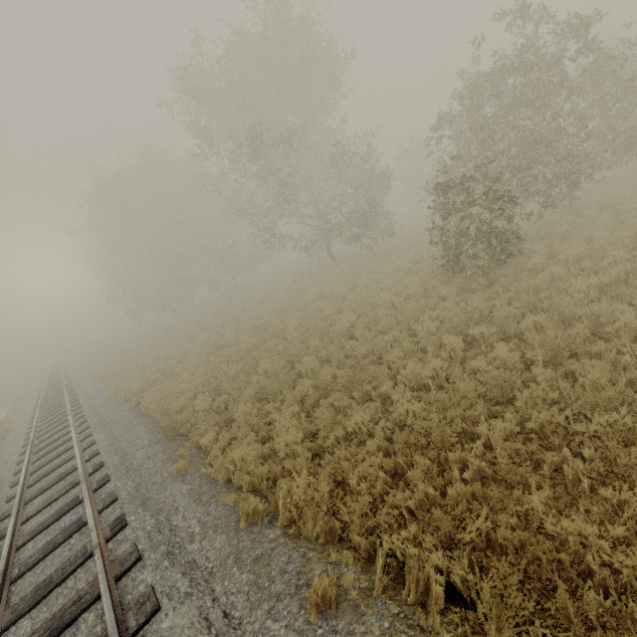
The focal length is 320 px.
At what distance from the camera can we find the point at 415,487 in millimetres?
4617

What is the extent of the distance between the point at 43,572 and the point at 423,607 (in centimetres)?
681

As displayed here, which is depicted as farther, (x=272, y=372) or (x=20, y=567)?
(x=272, y=372)

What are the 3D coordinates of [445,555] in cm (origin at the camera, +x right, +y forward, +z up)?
(144, 361, -269)

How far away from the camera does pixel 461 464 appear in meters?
4.96

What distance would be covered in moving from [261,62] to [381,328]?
1777 centimetres

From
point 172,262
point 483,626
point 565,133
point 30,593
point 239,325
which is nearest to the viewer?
point 483,626

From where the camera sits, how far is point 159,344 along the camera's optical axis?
2452 cm

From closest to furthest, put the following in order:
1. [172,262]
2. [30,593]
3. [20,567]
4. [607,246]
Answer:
[30,593], [20,567], [607,246], [172,262]

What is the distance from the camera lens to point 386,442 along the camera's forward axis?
557 cm

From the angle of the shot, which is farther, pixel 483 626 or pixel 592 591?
pixel 483 626

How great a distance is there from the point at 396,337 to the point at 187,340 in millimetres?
16481

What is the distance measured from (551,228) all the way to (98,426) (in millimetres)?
18869

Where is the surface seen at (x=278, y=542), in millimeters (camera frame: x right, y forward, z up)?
(-584, 4617, -3254)

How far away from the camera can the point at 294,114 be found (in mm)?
23125

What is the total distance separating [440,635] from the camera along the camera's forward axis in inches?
124

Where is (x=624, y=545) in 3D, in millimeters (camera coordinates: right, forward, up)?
(2933, 3053, -2180)

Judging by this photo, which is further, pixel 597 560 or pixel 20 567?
pixel 20 567

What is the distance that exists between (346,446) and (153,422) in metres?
8.06

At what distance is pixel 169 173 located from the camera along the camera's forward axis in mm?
32969

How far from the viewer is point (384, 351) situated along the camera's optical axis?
28.3 feet

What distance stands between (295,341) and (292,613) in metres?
9.77
